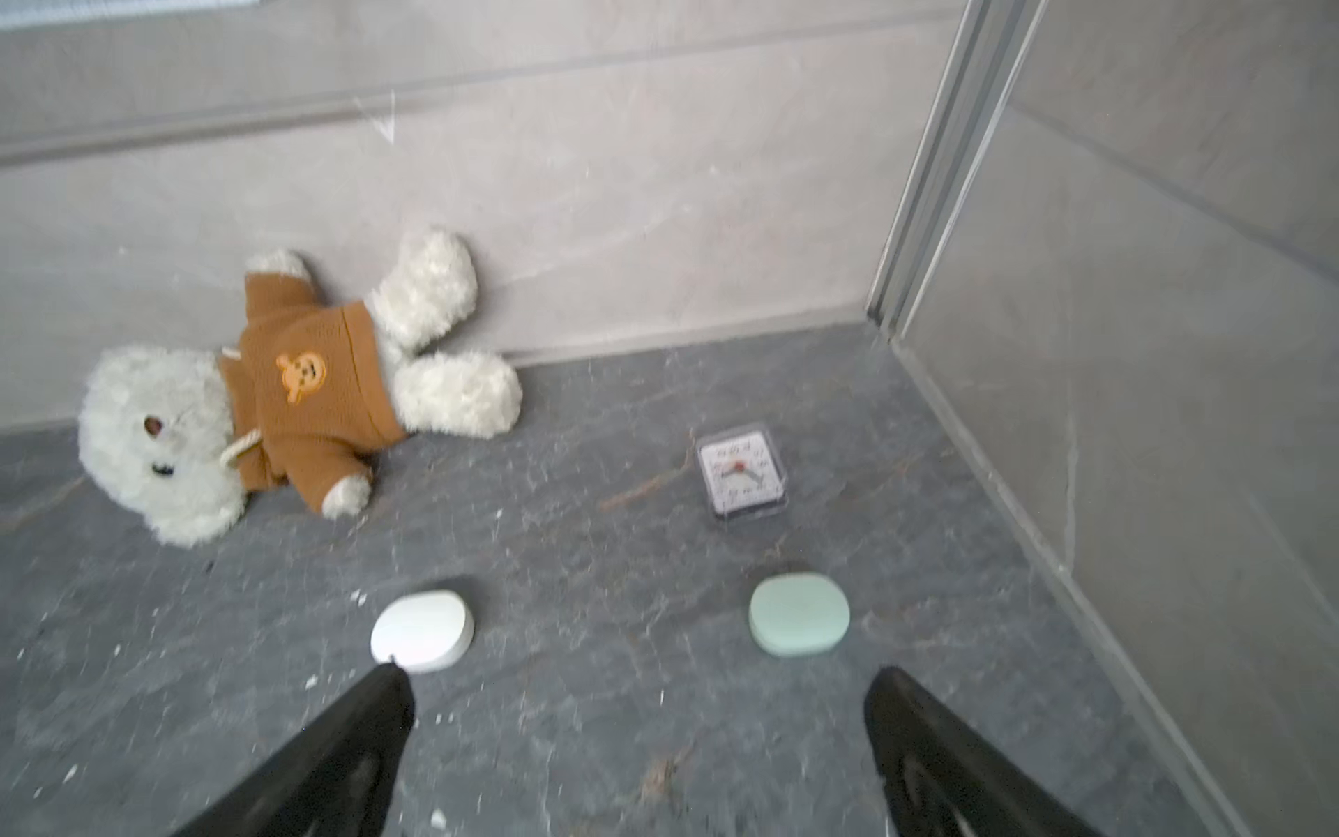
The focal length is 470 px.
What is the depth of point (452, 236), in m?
0.40
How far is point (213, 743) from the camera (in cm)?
28.7
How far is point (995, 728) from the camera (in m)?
0.26
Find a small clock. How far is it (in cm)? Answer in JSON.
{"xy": [736, 455], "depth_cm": 36.3}
